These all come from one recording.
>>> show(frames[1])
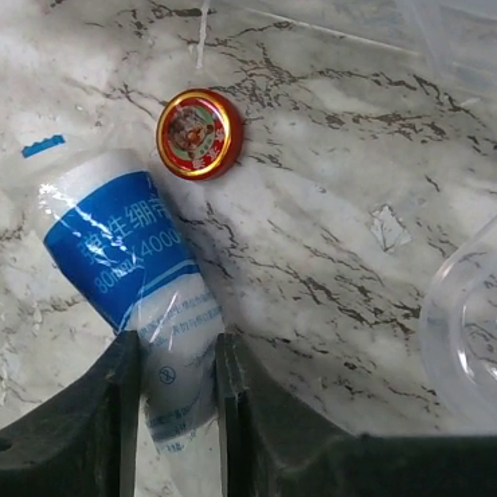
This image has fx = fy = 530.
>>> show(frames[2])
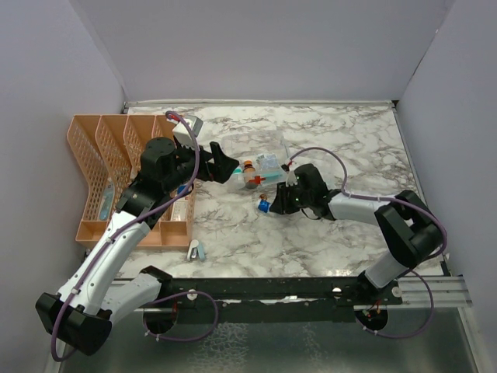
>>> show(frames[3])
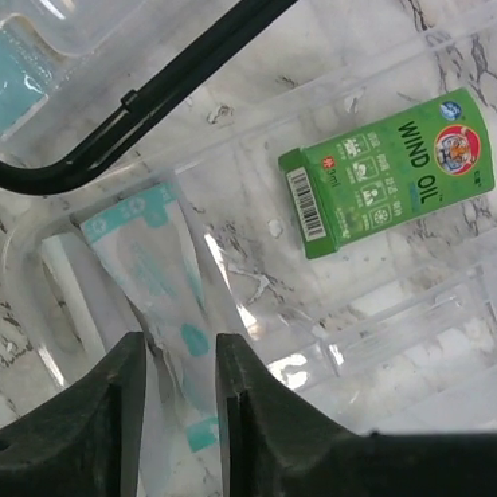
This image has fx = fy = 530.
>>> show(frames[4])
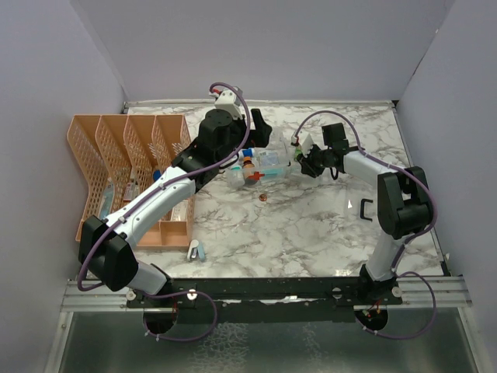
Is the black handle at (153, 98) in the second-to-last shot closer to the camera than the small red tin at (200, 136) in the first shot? yep
